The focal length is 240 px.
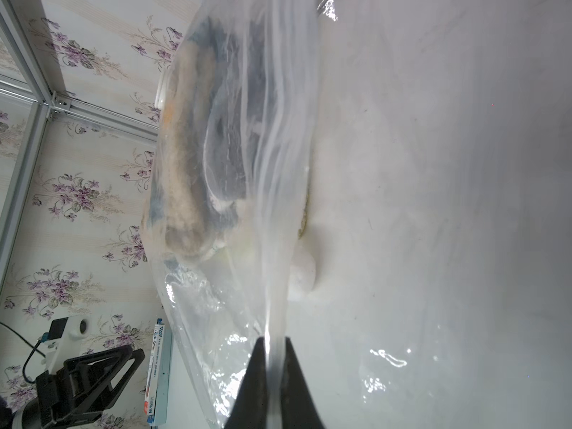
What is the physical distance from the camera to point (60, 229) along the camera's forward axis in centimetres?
57.0

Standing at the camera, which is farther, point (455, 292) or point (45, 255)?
point (45, 255)

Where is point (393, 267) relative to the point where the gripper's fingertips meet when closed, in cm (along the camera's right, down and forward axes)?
(7.8, -1.7, 7.2)

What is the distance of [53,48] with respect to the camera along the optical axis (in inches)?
17.17

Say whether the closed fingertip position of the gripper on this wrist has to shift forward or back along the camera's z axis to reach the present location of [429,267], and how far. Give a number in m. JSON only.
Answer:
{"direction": "forward", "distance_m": 0.055}

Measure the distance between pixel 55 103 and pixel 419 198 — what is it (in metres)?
0.80

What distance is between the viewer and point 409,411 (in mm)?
146

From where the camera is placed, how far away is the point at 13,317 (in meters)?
0.51

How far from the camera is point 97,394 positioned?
326 millimetres

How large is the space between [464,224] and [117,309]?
78.2cm

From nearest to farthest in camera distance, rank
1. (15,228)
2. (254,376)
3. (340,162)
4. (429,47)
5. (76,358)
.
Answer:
(254,376), (429,47), (340,162), (76,358), (15,228)

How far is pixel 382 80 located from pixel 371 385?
0.21m

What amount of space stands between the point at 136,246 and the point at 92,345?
25.5 centimetres

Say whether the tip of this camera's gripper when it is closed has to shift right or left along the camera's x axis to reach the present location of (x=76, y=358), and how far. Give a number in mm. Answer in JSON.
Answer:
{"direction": "left", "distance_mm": 293}

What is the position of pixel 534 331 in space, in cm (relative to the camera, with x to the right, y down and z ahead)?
(10.7, 4.7, 11.4)

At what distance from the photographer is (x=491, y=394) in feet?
0.40

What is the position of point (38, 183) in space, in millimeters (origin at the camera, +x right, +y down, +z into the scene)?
(-616, -71, 550)

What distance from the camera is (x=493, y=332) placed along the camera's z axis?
0.12m

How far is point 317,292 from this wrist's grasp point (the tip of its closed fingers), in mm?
125

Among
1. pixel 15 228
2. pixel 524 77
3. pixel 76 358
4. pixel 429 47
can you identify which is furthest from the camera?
pixel 15 228

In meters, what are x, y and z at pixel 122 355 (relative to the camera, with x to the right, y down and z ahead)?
(-0.260, 0.208, 0.361)

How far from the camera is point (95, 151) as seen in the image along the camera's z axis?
0.62 metres

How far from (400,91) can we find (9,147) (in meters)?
0.82

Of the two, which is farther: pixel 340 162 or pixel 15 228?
pixel 15 228

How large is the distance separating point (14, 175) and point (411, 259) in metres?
0.80

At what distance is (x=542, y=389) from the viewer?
0.11 meters
